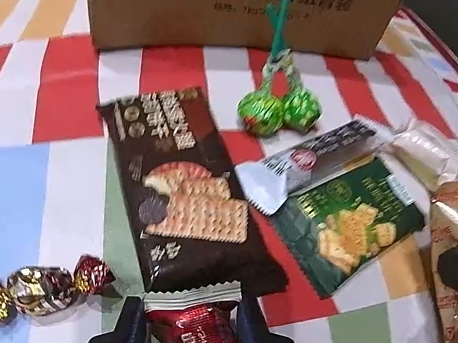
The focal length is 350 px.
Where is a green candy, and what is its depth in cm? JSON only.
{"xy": [261, 111], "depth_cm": 17.6}
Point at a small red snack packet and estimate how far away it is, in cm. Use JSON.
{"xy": [196, 333], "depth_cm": 10.8}
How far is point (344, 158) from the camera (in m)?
0.175
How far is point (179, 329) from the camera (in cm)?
10.9
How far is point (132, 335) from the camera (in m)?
0.096
